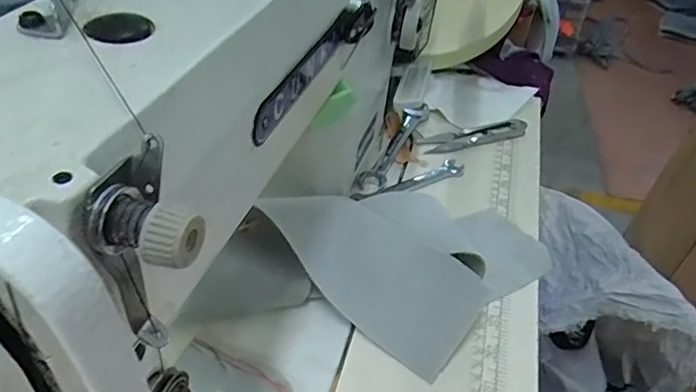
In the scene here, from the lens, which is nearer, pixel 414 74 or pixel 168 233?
pixel 168 233

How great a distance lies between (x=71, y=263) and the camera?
0.266ft

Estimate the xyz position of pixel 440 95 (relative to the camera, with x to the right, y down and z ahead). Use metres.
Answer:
(0.094, -0.103, 0.534)

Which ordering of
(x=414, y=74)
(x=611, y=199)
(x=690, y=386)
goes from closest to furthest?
(x=414, y=74)
(x=690, y=386)
(x=611, y=199)

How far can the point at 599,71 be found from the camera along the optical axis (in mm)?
1677

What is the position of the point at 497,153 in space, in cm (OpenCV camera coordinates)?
(14.2, -4.1, 49.7)

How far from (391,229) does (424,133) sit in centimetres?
16.3

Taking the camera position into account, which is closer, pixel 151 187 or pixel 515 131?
pixel 151 187

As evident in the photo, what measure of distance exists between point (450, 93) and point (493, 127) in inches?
2.24

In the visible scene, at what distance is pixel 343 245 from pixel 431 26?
0.887ft

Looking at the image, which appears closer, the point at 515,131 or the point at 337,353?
the point at 337,353

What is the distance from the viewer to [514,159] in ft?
1.607

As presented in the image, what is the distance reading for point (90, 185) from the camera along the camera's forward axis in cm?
12.1

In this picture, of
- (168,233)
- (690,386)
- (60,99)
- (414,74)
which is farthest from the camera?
(690,386)

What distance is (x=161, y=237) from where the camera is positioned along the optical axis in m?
0.115

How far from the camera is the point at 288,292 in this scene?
1.152 ft

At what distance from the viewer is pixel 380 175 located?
46.2 cm

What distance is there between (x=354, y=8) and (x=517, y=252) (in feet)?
0.737

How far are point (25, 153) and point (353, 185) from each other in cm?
33.7

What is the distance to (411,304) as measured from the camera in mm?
359

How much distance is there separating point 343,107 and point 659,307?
608 mm

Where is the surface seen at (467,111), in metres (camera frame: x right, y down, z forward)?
(0.121, -0.086, 0.532)

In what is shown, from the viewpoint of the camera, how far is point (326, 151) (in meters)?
0.374
